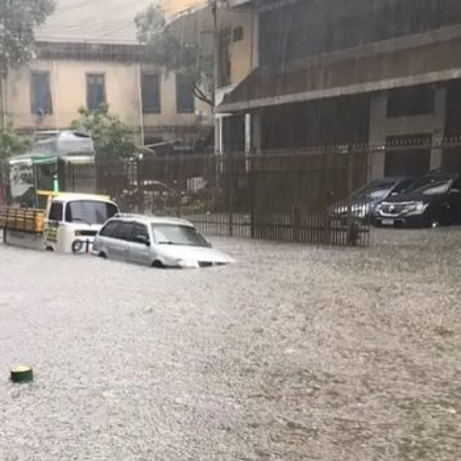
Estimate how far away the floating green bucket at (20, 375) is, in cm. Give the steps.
Opposite edges: (9, 373), (33, 373)
True size: about 21.5 cm
Apparent size = 33 - 9 = 24 px
Focal length: about 650 px
Distance from the camera = focal length * true size / apparent size = 650 * 21.5 / 24 = 582.3 cm
